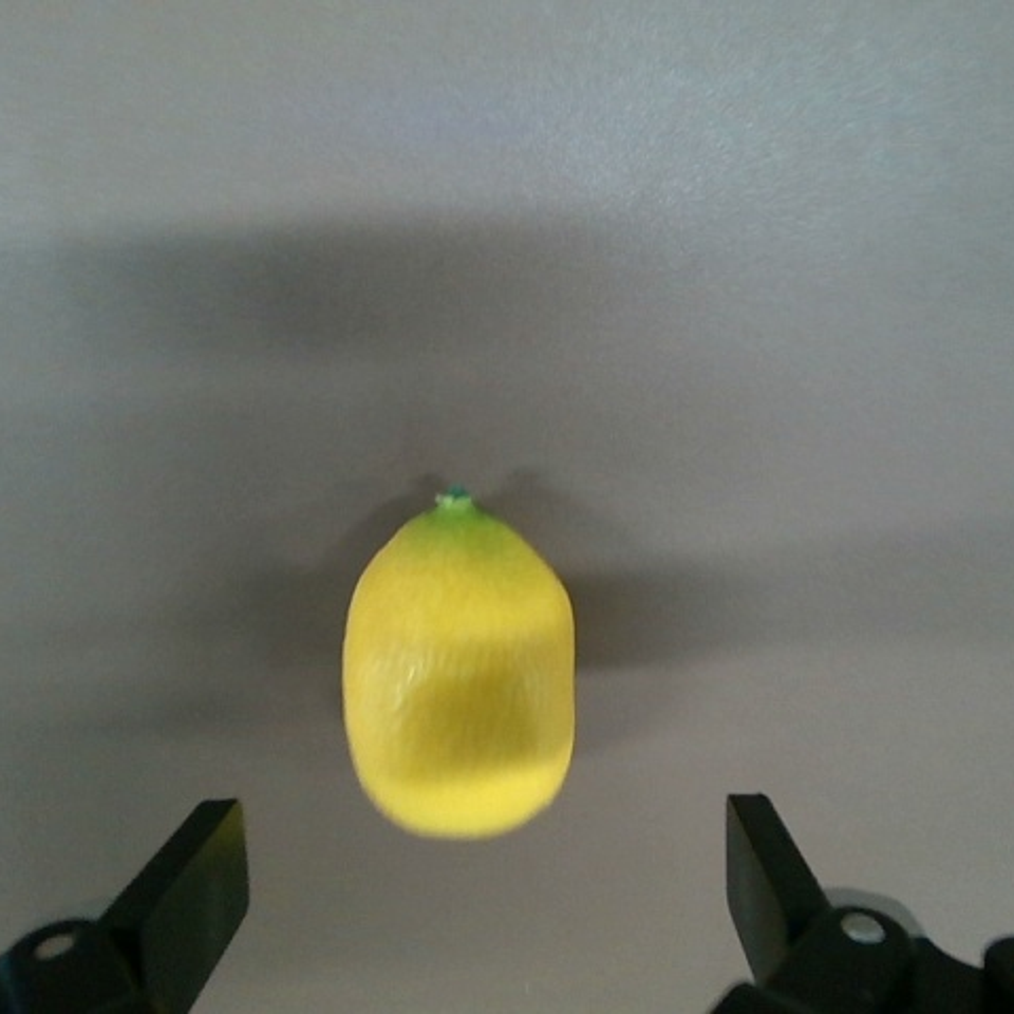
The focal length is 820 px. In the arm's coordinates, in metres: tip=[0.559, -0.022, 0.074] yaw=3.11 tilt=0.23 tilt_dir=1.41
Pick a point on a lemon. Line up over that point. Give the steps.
Lemon: pixel (457, 677)
Where the gripper would land: (501, 694)
Offset right in the image ≈ -0.011 m
Offset up in the image ≈ 0.006 m
Image right, in the arm's axes = (cos(yaw), sin(yaw)) = (cos(3.11), sin(3.11)) = (-1.000, 0.032)
Image up, in the arm's axes = (-sin(yaw), cos(yaw)) = (-0.032, -1.000)
Move = offset right * image right + offset up * image up = -0.011 * (-1.000, 0.032) + 0.006 * (-0.032, -1.000) = (0.011, -0.006) m
Target = tip + move = (0.559, -0.022) + (0.011, -0.006) = (0.570, -0.028) m
Length of the move = sqrt(0.011^2 + (-0.006)^2) = 0.013 m
Already lined up (within 0.02 m)? 0.013 < 0.02, so yes
